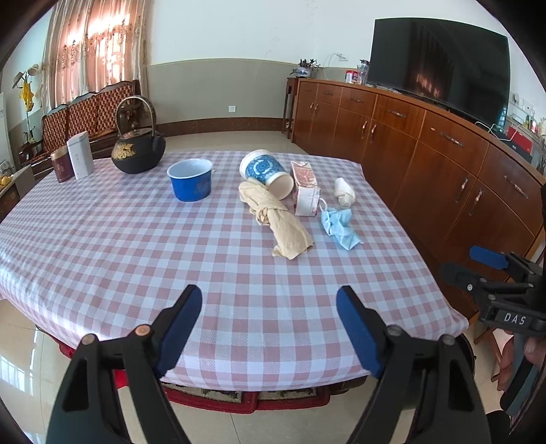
Q1. Between the blue face mask at (338, 227) and the checked tablecloth at (137, 239), how far is it? In mm, please.
A1. Around 284 mm.

Q2. Could you figure out which of the blue bowl at (191, 183) and the checked tablecloth at (137, 239) is farther away?
A2. The blue bowl is deeper.

Q3. How far back from the lens is the long wooden sideboard at (427, 150)? In mm, please.
A3. Maybe 738 mm.

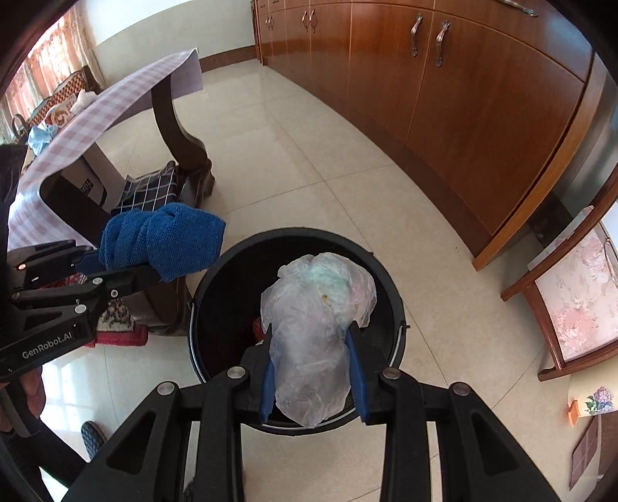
Q4. Between the spot at pixel (252, 254) and the crumpled translucent plastic bag at (318, 320), how far is it? In mm, please.
A4. Around 224 mm.

Q5. Could you figure out which of the crumpled translucent plastic bag at (318, 320) and the round black waste bin at (390, 293) is farther away?
A5. The round black waste bin is deeper.

Q6. How far back from the lens is the tiled floor at (309, 162)? In mm, please.
A6. Maybe 737 mm.

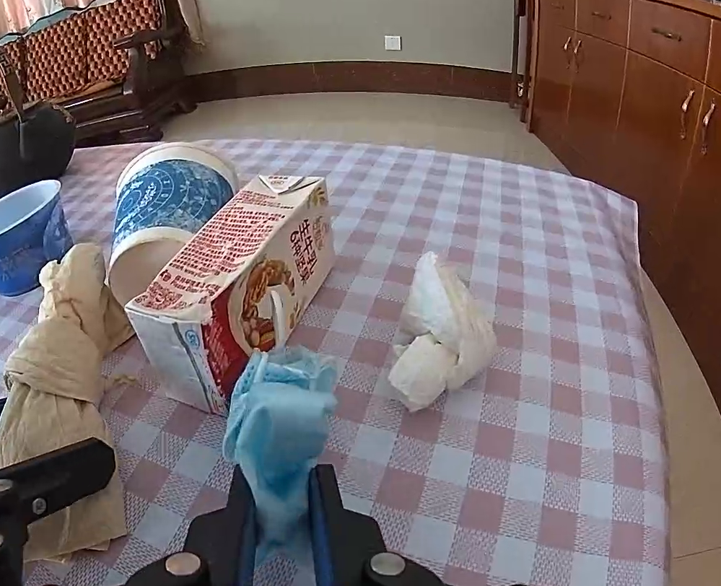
Q7. Between the spot at pixel (425, 281) and the white tissue wad at (441, 328), how far is it? In mm, please.
A7. Around 20 mm.

Q8. Could you figure out which of the spot at pixel (35, 488) and the white tissue wad at (441, 328) is farther away?
A8. The white tissue wad at (441, 328) is deeper.

Q9. How far back from the lens is the spot at pixel (425, 281)? In mm, please.
A9. Maybe 167 mm.

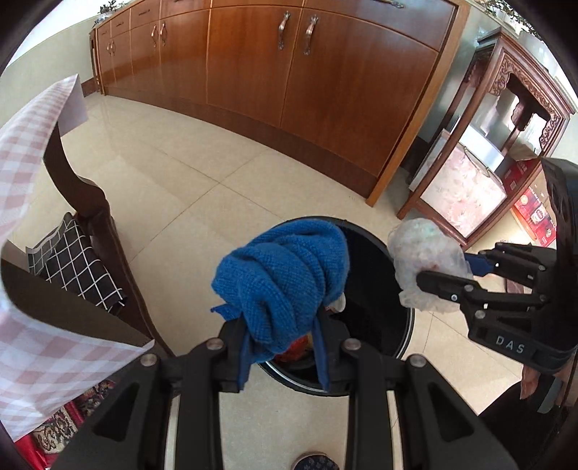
Q10. Between the bunched blue knitted cloth at (285, 274) and the spot at pixel (271, 414), how far is it? In mm, please.
A10. Around 415 mm.

Q11. Could you figure out which of the bunched blue knitted cloth at (285, 274) and the spot at pixel (211, 425) is farther away?
A11. The bunched blue knitted cloth at (285, 274) is deeper.

Q12. How far back from the lens is the spot at pixel (338, 203)? In mm, please.
A12. Maybe 694 mm.

